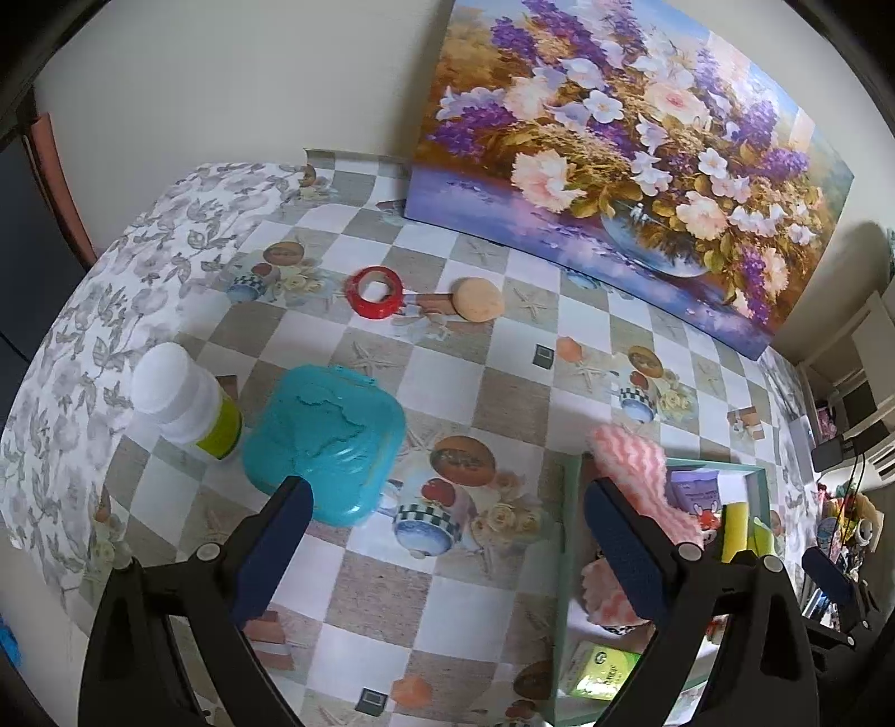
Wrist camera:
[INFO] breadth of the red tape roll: 0.054 m
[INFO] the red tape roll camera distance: 0.309 m
